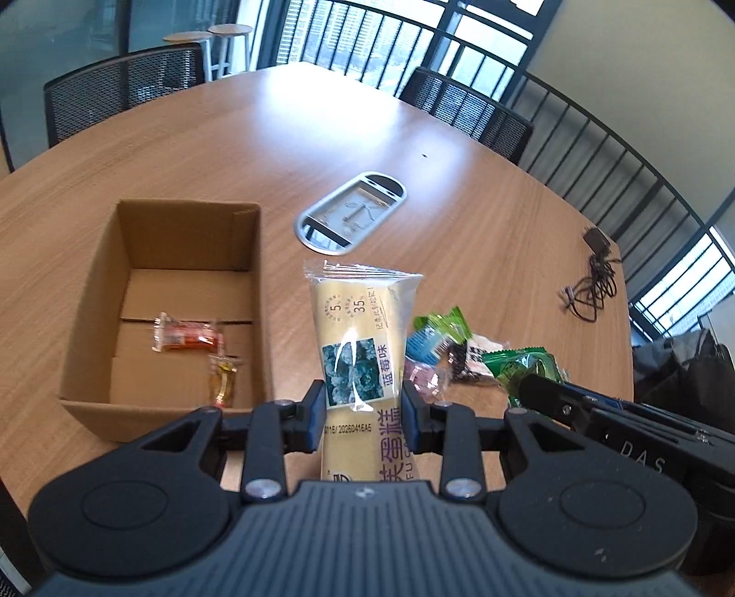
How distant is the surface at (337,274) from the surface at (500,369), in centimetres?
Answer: Around 11.5 cm.
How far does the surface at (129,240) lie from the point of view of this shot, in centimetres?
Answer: Around 29.5 cm.
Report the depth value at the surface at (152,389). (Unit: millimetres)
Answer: Around 265 mm.
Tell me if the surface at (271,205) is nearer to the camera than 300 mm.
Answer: No.
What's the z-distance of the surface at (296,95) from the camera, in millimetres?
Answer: Around 726 mm.
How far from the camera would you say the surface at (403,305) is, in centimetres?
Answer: Around 16.9 cm.
